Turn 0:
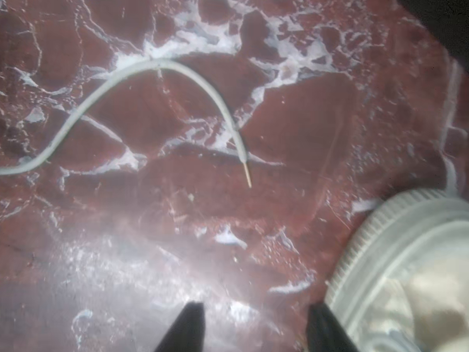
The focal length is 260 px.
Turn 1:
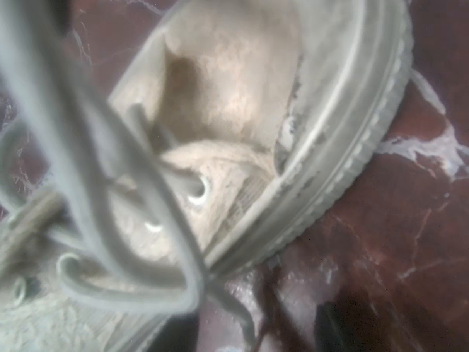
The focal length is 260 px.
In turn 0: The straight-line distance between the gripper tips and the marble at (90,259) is 162 millimeters.
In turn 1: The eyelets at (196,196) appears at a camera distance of 80 millimeters.
